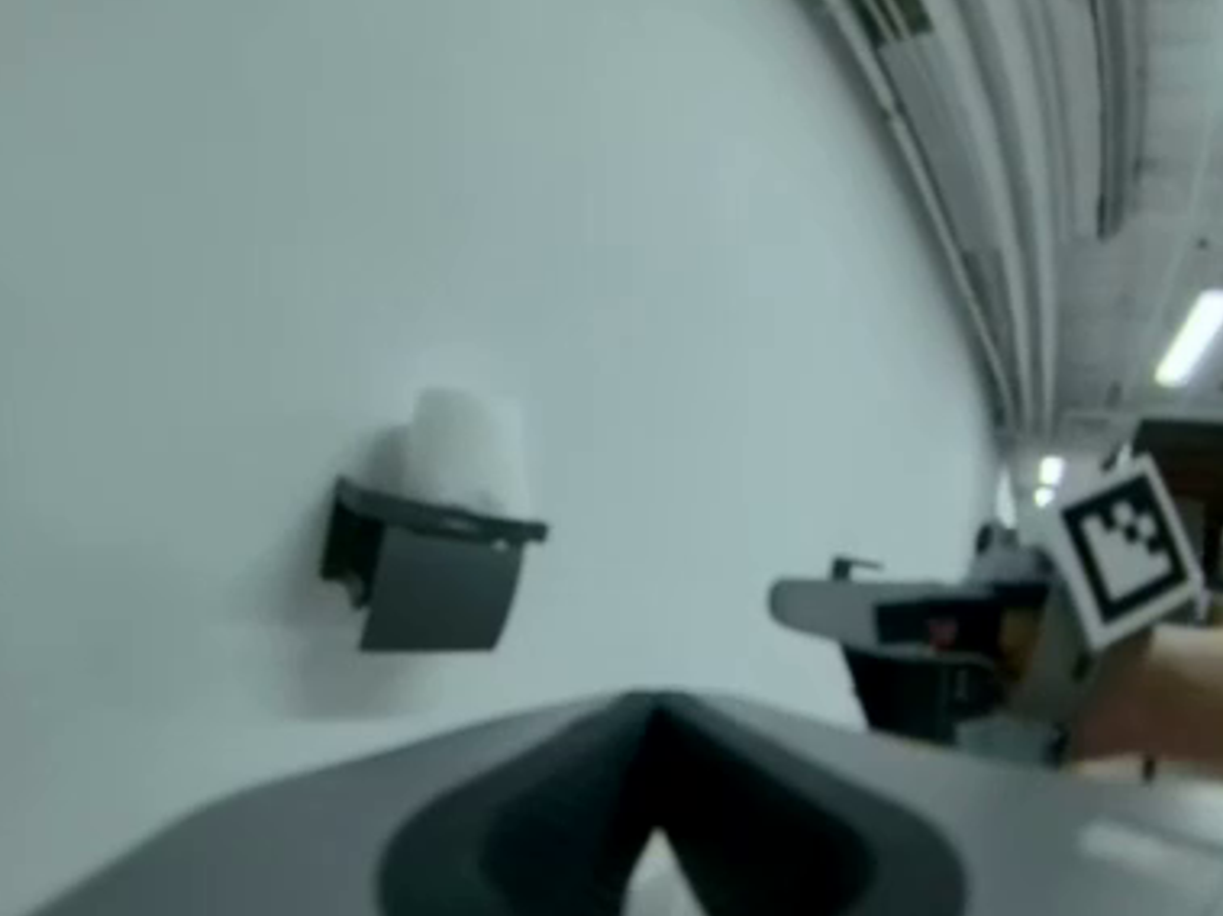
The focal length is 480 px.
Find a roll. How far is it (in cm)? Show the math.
Position in the image: (463, 446)
Edge pixels: (403, 446), (525, 458)
Span in the image = sqrt((525 - 403)^2 + (458 - 446)^2) = 123 px
Physical span ≈ 10.4 cm
Depth = focal length * physical span / span in the image = 480 * 10.4 / 123 = 40.6 cm
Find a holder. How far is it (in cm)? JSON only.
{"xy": [427, 572], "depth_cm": 36.0}
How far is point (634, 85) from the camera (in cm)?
59.9
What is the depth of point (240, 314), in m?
0.32
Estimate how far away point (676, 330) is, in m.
0.69
